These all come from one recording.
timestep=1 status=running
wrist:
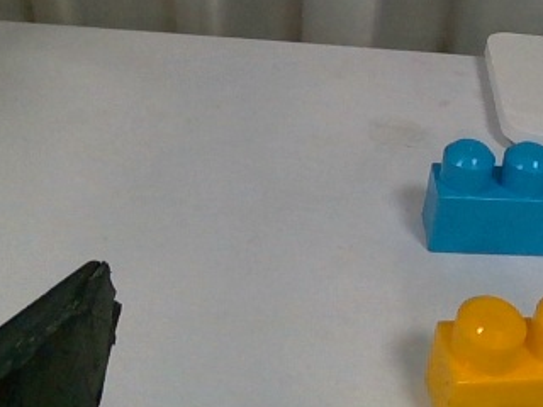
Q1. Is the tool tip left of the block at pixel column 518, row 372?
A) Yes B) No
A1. A

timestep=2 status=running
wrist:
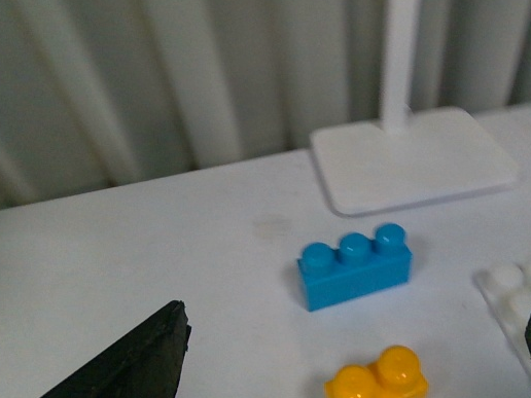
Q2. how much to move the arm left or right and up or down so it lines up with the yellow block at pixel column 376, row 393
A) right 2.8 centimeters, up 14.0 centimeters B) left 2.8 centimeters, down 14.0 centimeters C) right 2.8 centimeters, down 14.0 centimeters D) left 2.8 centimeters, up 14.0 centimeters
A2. C

